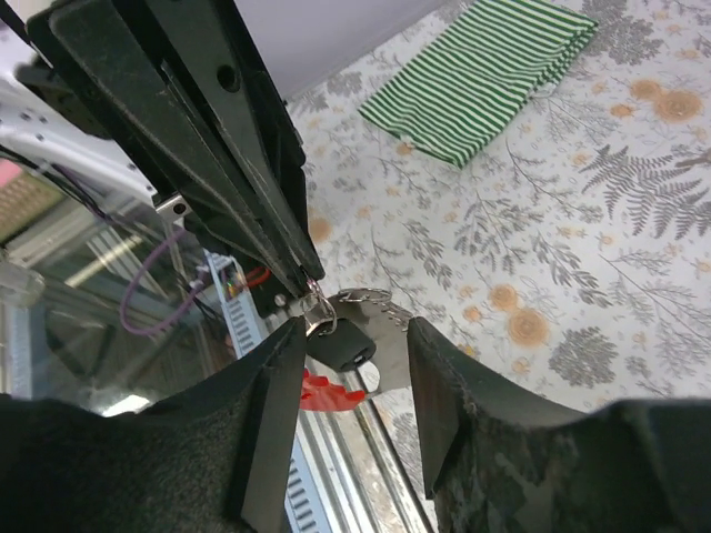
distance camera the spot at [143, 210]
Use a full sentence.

The camera is separated from the spot at [143, 210] by 72.7 centimetres.

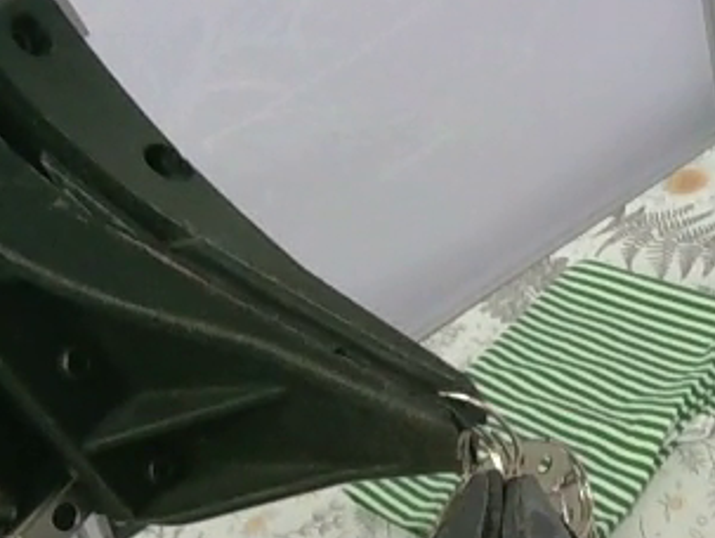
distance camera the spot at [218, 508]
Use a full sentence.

The camera is separated from the spot at [218, 508] by 19.5 centimetres.

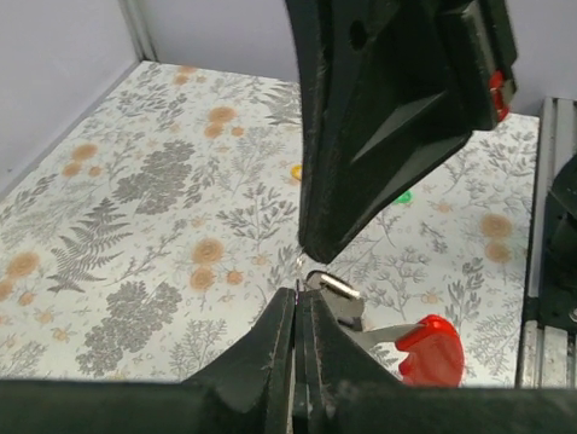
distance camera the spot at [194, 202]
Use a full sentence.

The camera is separated from the spot at [194, 202] by 64.7 centimetres.

